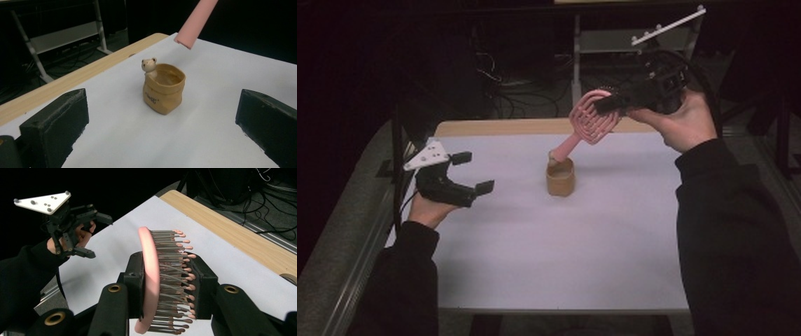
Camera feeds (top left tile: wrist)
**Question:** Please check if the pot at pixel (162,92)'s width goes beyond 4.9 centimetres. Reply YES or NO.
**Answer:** YES

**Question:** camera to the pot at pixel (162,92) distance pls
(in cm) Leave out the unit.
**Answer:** 27.3

